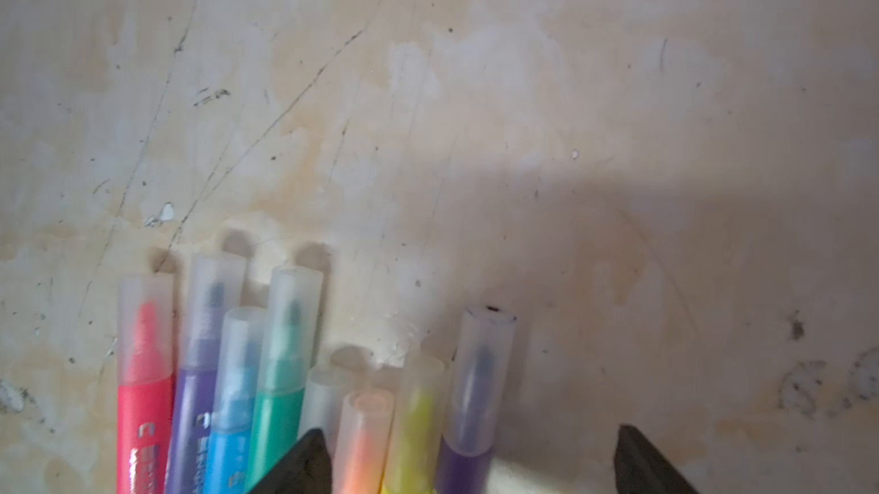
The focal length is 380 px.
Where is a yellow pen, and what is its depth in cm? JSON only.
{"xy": [424, 377], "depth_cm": 12.2}
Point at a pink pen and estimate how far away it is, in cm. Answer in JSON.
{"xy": [144, 365], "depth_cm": 13.8}
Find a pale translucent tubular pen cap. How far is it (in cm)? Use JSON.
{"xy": [144, 327], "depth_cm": 13.9}
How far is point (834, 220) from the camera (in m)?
0.095
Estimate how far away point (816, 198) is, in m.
0.095
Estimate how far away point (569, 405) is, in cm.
11.1
